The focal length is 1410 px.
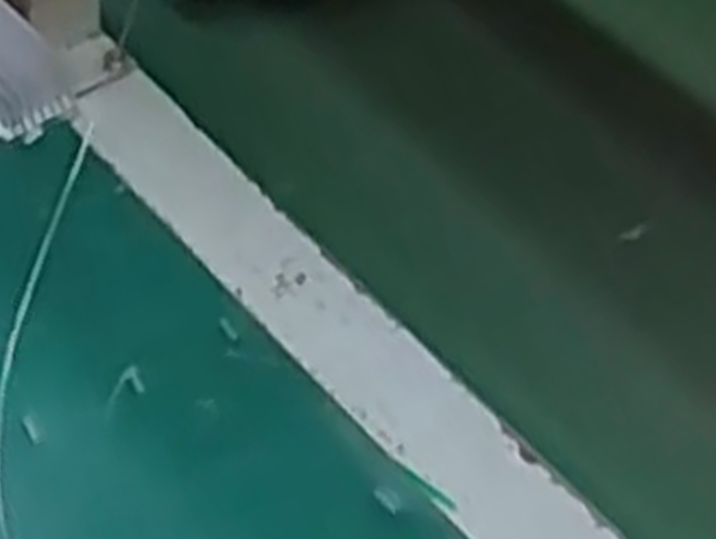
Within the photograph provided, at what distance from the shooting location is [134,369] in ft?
1.86

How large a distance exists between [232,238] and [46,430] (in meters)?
0.12

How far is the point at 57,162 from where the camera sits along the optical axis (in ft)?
2.06

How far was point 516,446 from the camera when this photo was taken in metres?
0.57

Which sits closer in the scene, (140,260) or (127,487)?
(127,487)

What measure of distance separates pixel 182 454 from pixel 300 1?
0.940ft

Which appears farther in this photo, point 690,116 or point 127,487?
point 690,116

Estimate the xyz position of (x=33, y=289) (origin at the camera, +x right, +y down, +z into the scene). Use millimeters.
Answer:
(-137, 8, 587)

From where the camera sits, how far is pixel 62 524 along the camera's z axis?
1.707 feet

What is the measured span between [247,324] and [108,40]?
7.23 inches

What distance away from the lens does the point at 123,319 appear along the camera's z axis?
580 millimetres

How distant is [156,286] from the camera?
596 mm

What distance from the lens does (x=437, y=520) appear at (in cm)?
53.8

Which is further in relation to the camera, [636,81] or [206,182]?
[636,81]

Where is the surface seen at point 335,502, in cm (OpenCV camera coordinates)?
(-0.9, 8.9, 54.0)

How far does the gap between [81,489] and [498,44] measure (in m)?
0.33

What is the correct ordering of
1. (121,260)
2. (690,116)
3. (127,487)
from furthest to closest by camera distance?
1. (690,116)
2. (121,260)
3. (127,487)

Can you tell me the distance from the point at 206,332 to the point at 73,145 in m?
0.12

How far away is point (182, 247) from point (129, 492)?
0.405 feet

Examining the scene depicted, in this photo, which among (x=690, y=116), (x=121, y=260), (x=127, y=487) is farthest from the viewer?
(x=690, y=116)

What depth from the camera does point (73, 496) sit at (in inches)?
20.86

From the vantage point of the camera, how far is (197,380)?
568mm

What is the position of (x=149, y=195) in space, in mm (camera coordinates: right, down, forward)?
(-93, -33, 629)
